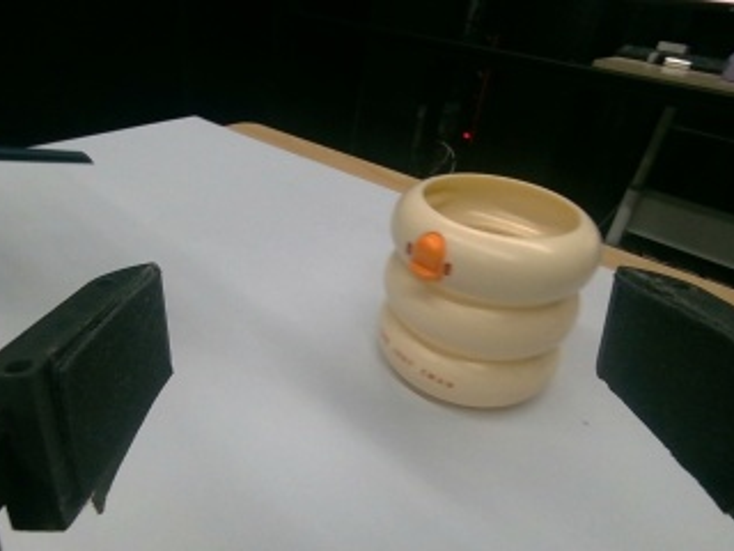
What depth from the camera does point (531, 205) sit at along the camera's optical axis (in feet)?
0.91

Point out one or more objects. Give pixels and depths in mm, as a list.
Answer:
- holder (482, 285): 221 mm

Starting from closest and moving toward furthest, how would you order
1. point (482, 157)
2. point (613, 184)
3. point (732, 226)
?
point (732, 226) < point (613, 184) < point (482, 157)

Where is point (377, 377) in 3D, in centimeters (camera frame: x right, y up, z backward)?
(0.5, -5.7, -27.8)

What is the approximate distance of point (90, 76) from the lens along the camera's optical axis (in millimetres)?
1201

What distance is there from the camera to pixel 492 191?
28.2 centimetres

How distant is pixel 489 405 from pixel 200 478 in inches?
5.59

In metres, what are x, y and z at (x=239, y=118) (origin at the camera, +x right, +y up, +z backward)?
(-0.415, 0.511, -1.601)

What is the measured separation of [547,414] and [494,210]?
114 mm

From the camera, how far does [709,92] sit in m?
0.94

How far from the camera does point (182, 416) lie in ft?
0.79

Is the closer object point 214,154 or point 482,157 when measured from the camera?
point 214,154

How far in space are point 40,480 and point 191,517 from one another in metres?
0.16

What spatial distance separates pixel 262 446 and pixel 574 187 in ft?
5.89

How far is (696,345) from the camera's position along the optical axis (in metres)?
0.08

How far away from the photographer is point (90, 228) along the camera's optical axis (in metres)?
0.39

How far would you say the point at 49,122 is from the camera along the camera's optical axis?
1.16m

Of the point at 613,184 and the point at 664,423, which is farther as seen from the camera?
the point at 613,184
